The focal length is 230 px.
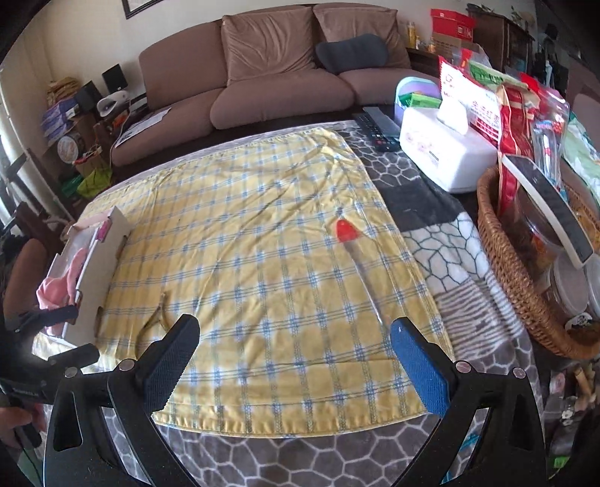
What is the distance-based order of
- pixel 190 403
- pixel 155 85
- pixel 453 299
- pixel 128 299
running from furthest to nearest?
1. pixel 155 85
2. pixel 128 299
3. pixel 453 299
4. pixel 190 403

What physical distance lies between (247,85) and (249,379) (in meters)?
1.209

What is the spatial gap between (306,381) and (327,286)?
0.105 meters

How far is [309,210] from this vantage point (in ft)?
1.066

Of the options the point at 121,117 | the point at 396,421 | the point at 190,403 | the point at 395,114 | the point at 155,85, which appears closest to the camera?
the point at 396,421

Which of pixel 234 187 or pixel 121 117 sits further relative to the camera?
pixel 121 117

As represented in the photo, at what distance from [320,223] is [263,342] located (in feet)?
0.554

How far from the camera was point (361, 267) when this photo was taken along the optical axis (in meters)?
0.258

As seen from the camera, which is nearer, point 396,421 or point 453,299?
point 396,421

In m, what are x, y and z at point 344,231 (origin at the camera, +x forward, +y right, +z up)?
(0.294, 0.057, 0.016)

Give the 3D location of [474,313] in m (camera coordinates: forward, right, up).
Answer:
(0.198, 0.197, -0.077)

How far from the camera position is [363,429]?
15.1 centimetres

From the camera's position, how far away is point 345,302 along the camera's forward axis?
0.235 m

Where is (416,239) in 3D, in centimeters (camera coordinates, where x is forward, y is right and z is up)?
(27.3, 15.1, 0.5)

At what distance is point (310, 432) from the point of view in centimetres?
15.6

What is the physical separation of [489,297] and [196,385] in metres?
0.341

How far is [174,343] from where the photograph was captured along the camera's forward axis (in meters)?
0.077

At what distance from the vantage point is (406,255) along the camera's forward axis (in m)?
0.259

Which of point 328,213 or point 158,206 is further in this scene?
point 158,206

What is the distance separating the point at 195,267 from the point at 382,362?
0.255 metres

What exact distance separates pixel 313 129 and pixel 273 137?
0.310 feet

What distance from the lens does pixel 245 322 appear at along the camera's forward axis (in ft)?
0.768

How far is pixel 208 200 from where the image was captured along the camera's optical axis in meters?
0.377
